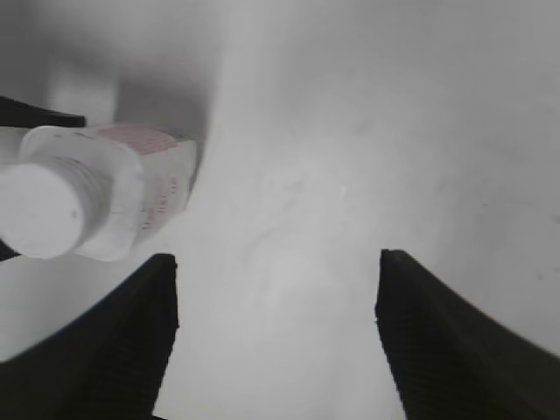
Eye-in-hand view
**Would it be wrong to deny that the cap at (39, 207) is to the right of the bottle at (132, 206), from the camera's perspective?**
no

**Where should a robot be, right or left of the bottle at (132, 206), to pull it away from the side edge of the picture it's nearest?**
right

